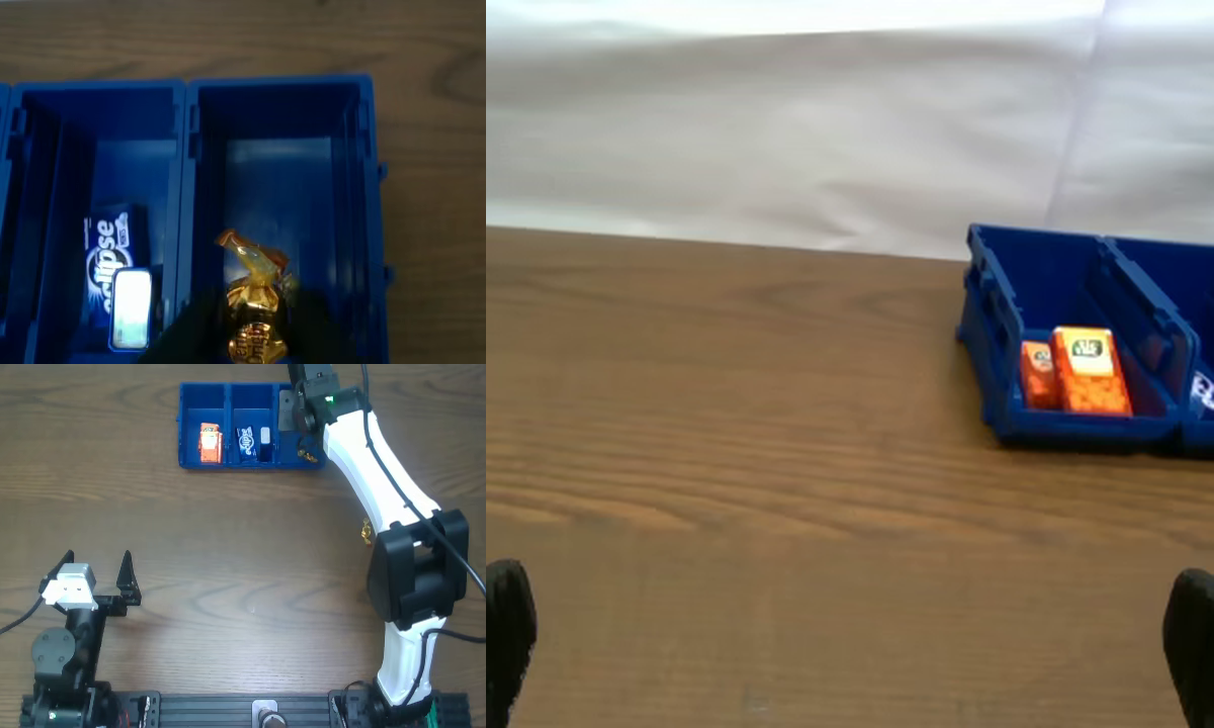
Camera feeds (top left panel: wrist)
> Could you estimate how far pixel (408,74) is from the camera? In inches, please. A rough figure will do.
10 in.
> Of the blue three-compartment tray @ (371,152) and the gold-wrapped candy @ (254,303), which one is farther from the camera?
The blue three-compartment tray.
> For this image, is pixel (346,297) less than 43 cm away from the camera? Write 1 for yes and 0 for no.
1
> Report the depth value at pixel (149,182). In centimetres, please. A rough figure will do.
26 cm.
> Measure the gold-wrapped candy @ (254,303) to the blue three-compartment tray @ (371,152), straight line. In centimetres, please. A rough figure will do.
12 cm.
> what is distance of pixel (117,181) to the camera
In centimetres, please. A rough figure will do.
26 cm.
